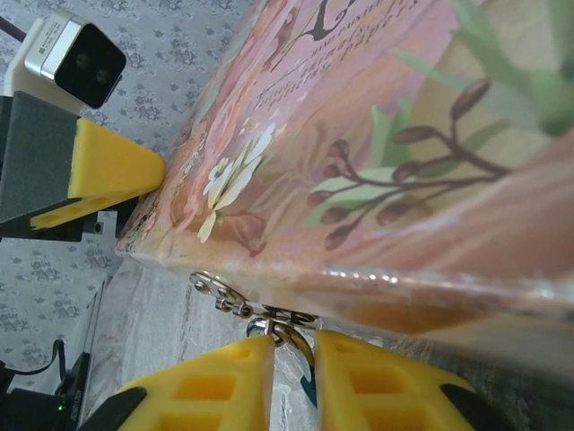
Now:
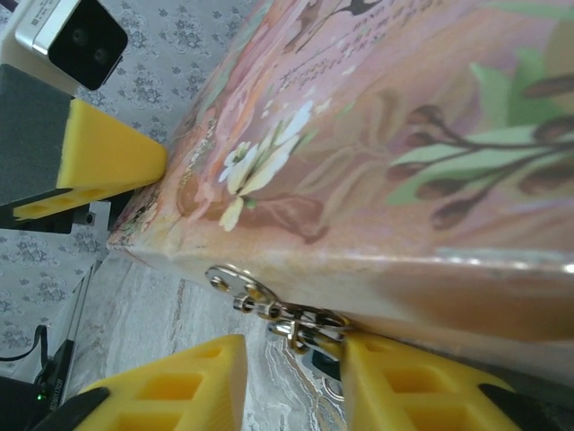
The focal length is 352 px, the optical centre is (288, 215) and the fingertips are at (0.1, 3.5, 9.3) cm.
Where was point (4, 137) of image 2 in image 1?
[21, 157]
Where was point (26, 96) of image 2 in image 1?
[38, 118]
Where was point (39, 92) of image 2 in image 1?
[49, 114]
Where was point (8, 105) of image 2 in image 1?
[22, 127]
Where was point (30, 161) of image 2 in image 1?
[43, 175]
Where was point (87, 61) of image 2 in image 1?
[90, 82]
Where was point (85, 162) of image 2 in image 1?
[93, 174]
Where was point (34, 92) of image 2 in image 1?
[45, 115]
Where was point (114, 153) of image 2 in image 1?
[118, 165]
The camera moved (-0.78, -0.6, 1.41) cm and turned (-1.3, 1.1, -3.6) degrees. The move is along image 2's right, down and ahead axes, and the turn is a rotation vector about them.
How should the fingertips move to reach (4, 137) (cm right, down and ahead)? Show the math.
Same point in image 1: (21, 157)
Lens distortion: small
Without the rotation = (21, 157) rotated by (1.3, -1.1, 3.6) degrees = (13, 131)
Shift in x = 13 - 4 = 9 px, too small to triangulate
Depth by eye ≈ 12.7 cm
Right of the camera ≈ -10.4 cm
Down from the camera ≈ -2.9 cm
Offset = (right, down, depth) - fingertips = (-10.4, -2.9, 12.7) - (0.1, 3.5, 9.3) = (-10.5, -6.4, 3.4) cm
Between the fingers? no
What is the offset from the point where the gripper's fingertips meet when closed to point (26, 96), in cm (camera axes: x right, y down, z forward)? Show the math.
Same point in image 1: (38, 118)
Lens distortion: small
Without the rotation = (38, 118) rotated by (1.3, -1.1, 3.6) degrees = (33, 92)
Shift in x = 33 - 26 = 7 px, too small to triangulate
Depth by eye ≈ 12.9 cm
Right of the camera = (x - centre x) * depth / focal length = (26 - 288) * 12.9 / 352 = -9.6 cm
Down from the camera = (y - centre y) * depth / focal length = (96 - 215) * 12.9 / 352 = -4.4 cm
Offset = (right, down, depth) - fingertips = (-9.6, -4.4, 12.9) - (0.1, 3.5, 9.3) = (-9.7, -7.9, 3.6) cm
Between the fingers? no
